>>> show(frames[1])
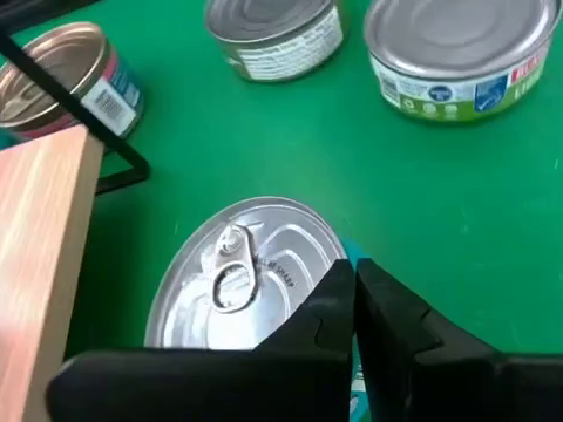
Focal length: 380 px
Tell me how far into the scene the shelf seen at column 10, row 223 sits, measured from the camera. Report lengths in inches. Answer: Somewhere near 7.2 in.
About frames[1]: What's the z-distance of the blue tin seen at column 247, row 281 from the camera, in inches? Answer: Roughly 5.3 in.
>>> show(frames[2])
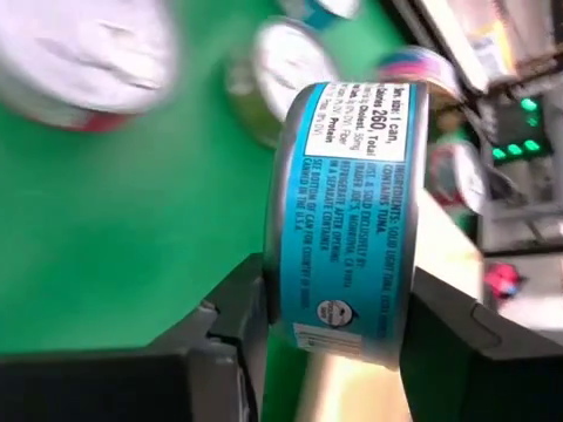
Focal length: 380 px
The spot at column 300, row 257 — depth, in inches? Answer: The camera is 3.5 in from the spot at column 300, row 257.
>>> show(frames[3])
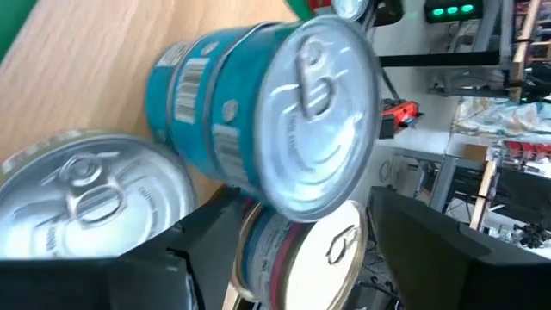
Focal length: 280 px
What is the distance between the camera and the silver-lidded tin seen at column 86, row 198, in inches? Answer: Roughly 4.6 in from the viewpoint.
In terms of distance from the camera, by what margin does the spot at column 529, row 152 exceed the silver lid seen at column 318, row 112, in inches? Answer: The spot at column 529, row 152 is 147.8 in farther back.
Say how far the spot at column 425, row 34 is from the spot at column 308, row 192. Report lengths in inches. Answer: I get 131.4 in.
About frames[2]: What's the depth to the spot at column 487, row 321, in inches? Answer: Somewhere near 2.6 in.
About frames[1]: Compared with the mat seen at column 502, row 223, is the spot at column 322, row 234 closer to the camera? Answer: yes
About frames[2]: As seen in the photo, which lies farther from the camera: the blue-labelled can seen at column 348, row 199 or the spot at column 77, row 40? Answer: I think the spot at column 77, row 40.
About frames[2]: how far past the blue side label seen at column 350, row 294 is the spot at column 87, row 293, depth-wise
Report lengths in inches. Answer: Just about 3.3 in.
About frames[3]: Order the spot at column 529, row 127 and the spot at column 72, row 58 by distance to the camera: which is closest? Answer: Going with the spot at column 72, row 58.
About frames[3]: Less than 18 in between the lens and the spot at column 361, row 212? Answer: yes
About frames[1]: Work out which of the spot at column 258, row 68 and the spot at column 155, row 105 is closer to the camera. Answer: The spot at column 258, row 68 is nearer the lens.
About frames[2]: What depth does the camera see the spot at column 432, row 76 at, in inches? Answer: Estimated at 12.1 in.
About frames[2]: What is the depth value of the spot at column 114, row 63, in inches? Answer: About 6.5 in from the camera.
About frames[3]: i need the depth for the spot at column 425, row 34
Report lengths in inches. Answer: 111.3 in from the camera.
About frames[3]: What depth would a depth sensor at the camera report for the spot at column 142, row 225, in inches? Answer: About 5.4 in.
